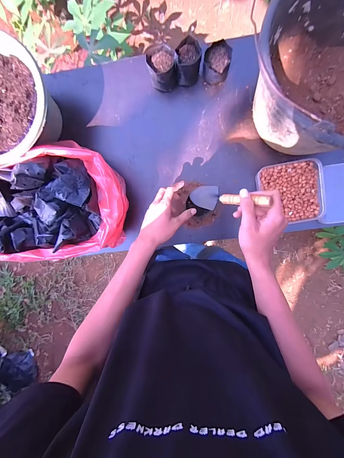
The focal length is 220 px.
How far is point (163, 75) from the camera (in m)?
0.49
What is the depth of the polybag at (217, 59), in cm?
53.4
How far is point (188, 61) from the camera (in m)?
0.50
